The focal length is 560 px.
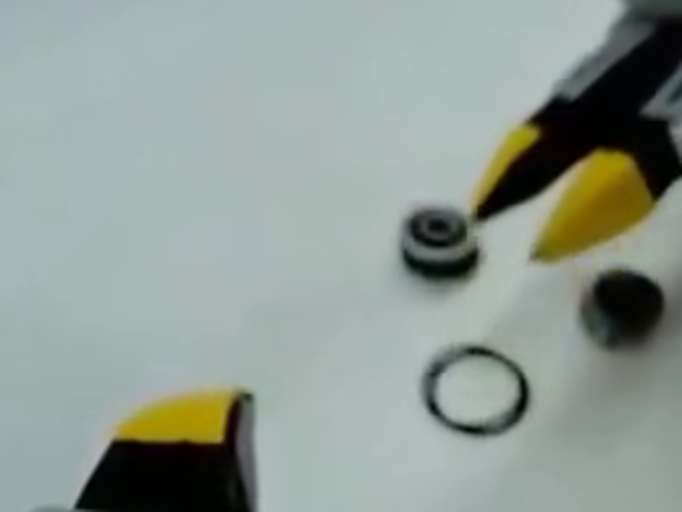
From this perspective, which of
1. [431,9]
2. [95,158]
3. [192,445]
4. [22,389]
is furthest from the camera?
[431,9]

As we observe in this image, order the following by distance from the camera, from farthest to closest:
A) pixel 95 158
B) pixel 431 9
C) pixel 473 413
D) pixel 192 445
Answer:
1. pixel 431 9
2. pixel 95 158
3. pixel 473 413
4. pixel 192 445

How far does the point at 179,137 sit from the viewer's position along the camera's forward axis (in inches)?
15.81

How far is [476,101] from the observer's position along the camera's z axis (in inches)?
16.09

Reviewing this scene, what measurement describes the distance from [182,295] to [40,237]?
12.3 cm

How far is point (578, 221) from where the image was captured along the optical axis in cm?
18.2

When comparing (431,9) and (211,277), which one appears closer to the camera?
(211,277)

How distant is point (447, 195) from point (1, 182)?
33.8 centimetres

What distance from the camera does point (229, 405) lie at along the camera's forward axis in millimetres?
113

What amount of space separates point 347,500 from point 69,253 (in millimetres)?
223

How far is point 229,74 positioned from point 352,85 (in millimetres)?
116

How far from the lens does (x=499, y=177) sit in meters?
0.225

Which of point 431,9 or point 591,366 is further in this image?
point 431,9

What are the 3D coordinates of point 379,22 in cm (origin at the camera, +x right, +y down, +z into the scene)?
(3.4, -23.5, 53.1)

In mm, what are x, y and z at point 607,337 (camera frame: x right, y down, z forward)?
(120, 42, 237)

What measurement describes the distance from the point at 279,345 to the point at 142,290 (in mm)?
89

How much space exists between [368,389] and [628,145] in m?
0.151

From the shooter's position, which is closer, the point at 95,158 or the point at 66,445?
the point at 66,445

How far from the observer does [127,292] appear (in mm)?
298

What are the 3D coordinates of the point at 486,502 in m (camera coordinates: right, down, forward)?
(0.051, 0.100, 0.202)

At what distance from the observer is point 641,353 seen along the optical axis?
237 mm

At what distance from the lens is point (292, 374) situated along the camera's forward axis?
0.841 ft

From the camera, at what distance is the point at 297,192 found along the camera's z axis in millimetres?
346
